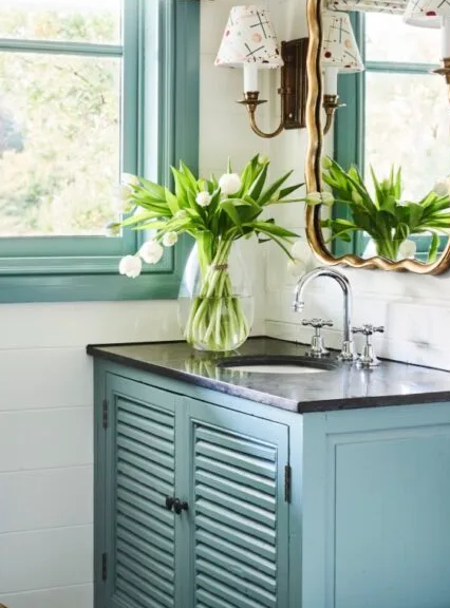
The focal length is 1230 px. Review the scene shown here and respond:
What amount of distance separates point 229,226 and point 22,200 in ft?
1.90

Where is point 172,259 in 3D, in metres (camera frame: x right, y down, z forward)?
(-0.14, -0.12, 3.31)

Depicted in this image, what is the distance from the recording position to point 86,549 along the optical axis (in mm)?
3242

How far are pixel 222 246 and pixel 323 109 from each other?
441 millimetres

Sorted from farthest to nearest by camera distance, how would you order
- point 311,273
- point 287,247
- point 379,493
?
point 287,247 > point 311,273 > point 379,493

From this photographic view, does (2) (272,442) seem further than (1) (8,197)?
No

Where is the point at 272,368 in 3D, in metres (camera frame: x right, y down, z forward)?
(0.11, 0.16, 2.97)

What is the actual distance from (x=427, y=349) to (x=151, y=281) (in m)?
0.85

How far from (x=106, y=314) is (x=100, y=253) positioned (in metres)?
0.18

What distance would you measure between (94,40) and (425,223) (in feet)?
3.63

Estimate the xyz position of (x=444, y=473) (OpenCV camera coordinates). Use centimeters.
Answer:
(43, 33, 241)

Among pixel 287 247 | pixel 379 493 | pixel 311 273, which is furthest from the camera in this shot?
pixel 287 247

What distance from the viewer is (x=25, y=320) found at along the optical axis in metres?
3.14

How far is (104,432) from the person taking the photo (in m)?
3.18

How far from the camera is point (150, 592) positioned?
293 centimetres

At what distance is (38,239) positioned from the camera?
3.22m

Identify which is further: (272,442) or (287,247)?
(287,247)

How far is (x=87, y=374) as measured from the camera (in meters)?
3.23

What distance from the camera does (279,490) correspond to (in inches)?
92.6

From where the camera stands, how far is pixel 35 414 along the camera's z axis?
10.4 feet

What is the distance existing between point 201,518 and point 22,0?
1428 millimetres

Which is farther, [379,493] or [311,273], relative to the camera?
[311,273]

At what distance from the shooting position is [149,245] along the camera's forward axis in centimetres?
302
